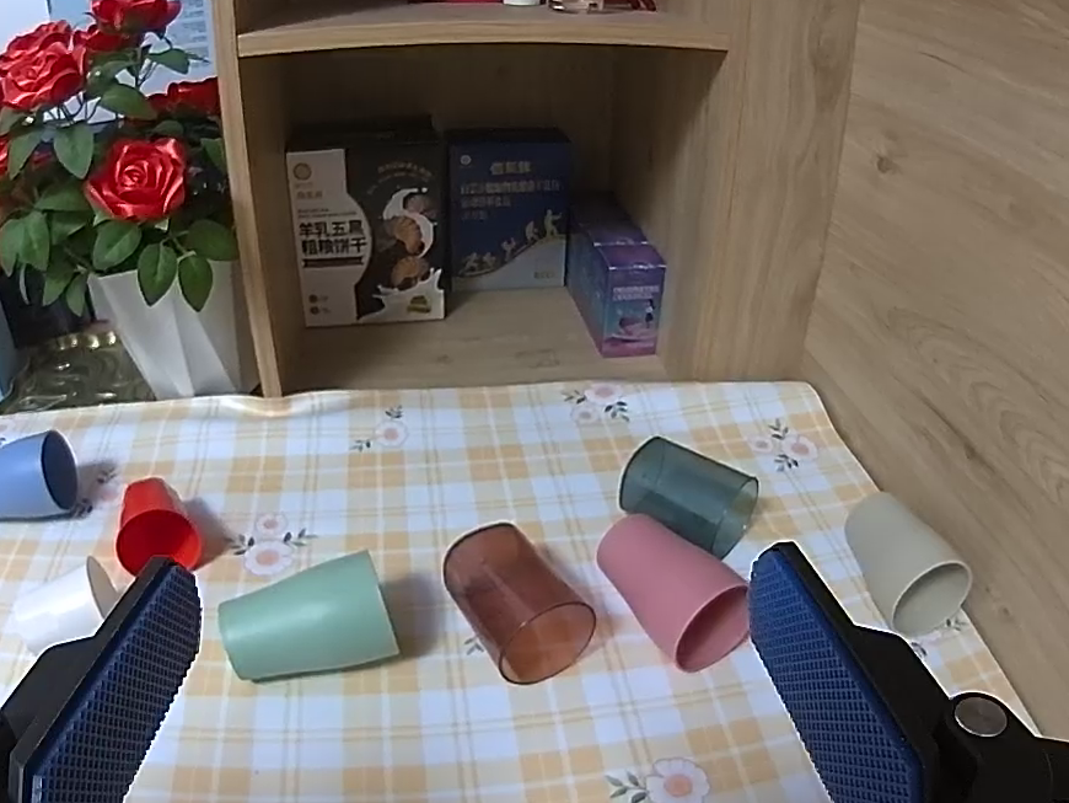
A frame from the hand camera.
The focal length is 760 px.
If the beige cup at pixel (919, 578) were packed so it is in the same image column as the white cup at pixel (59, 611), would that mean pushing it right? no
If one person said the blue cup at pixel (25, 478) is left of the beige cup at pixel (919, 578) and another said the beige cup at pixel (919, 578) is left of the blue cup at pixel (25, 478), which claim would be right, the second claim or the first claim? the first claim
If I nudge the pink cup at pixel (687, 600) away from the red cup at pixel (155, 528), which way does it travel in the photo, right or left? right
